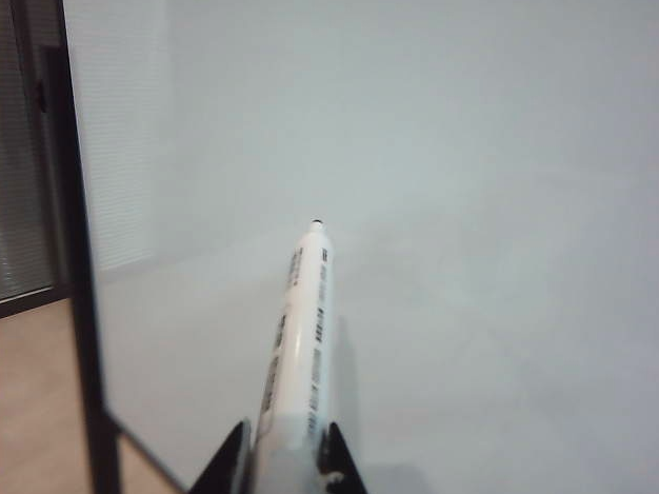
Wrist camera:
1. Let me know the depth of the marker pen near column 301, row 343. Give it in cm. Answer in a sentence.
Along the camera's viewing axis, the marker pen near column 301, row 343 is 11.9 centimeters out.
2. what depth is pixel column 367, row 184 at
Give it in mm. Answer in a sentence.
The z-distance from the camera to pixel column 367, row 184 is 282 millimeters.
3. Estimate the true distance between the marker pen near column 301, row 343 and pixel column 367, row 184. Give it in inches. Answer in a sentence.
The estimated distance from pixel column 367, row 184 to the marker pen near column 301, row 343 is 7.0 inches.
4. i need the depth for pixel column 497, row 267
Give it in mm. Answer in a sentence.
The camera is separated from pixel column 497, row 267 by 242 millimeters.
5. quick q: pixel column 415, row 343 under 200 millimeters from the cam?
no
